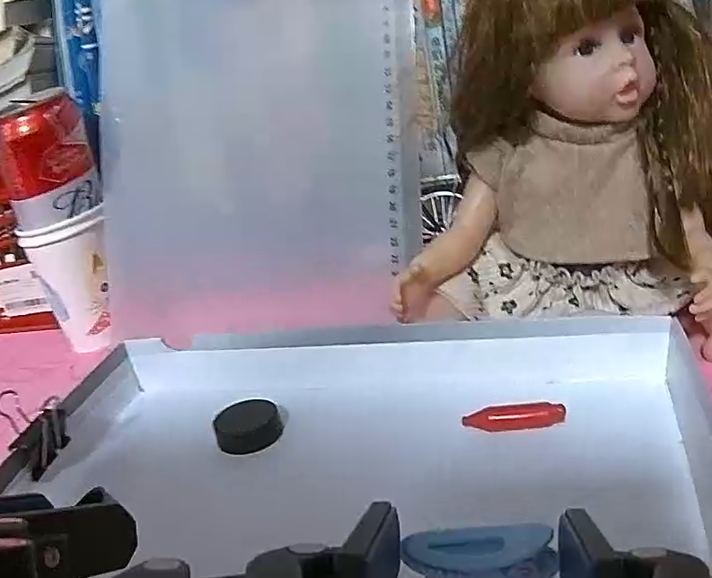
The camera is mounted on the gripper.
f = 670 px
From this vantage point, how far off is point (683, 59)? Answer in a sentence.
It's 12.2 inches away.

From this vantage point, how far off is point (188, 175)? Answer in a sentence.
It's 16.8 inches away.

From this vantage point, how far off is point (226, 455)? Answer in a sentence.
It's 11.8 inches away.

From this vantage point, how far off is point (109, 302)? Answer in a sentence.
It's 17.9 inches away.

